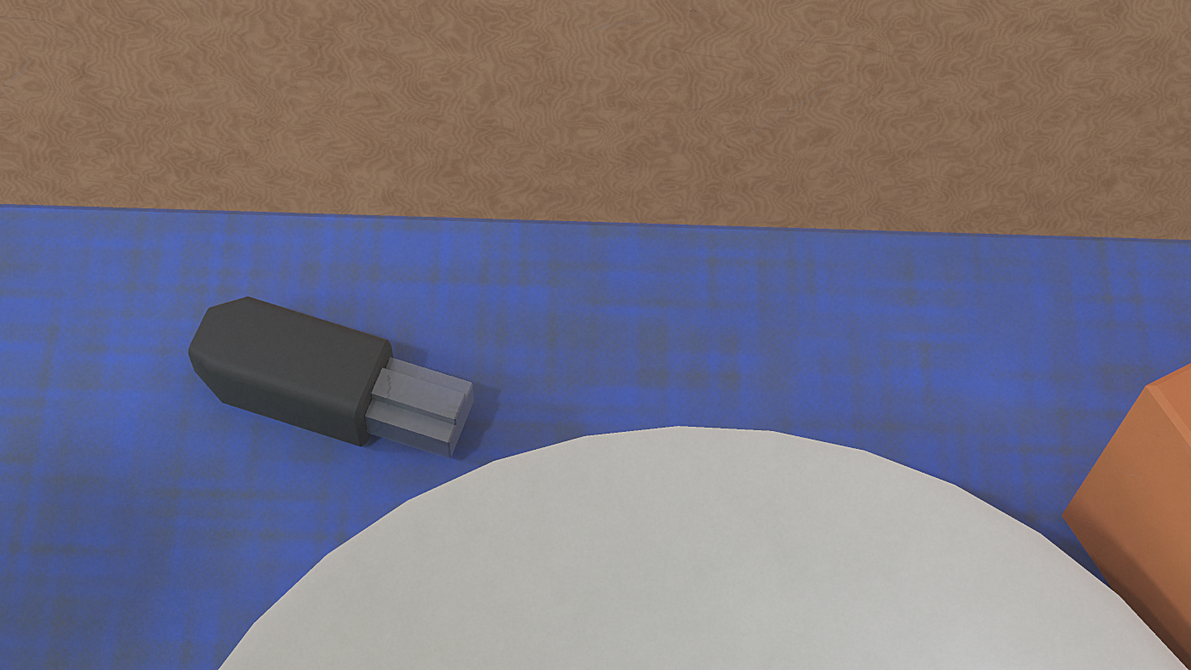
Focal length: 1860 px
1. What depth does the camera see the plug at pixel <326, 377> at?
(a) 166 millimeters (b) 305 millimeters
(b)
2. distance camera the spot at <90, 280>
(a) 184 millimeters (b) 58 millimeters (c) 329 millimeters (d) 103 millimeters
(c)
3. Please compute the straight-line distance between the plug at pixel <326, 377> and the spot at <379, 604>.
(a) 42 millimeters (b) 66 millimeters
(a)
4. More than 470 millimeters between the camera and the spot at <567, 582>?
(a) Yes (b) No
(b)
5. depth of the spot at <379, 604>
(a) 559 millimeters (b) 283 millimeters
(b)
